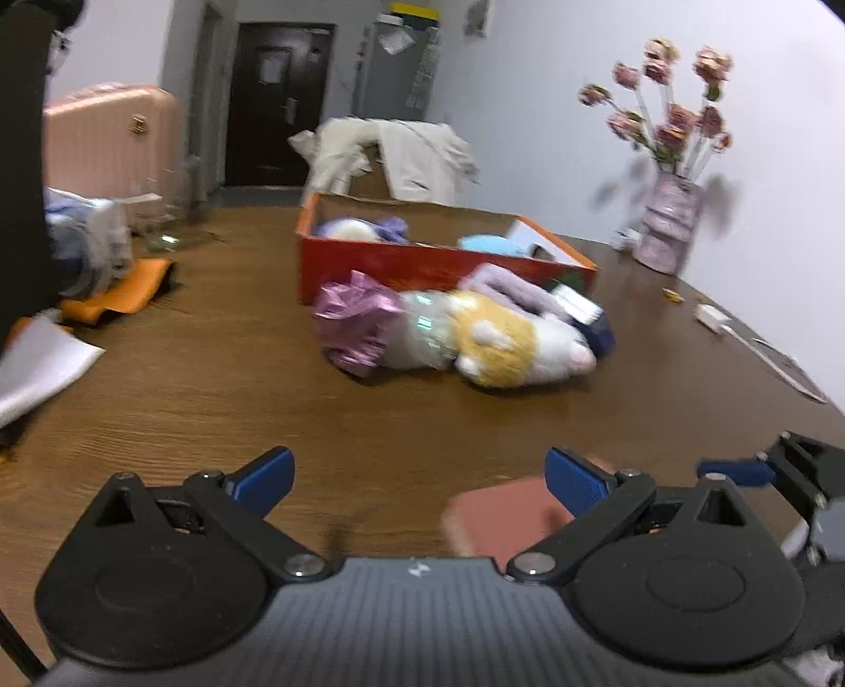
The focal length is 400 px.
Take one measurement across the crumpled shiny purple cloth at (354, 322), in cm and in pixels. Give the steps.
Physical size ~ 6.1 cm
Edge pixels: (313, 304), (389, 339)
Size in pixels = sqrt((389 - 313)**2 + (339 - 304)**2) = 84 px
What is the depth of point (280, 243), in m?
0.51
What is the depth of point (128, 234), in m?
0.35
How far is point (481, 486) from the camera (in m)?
0.22
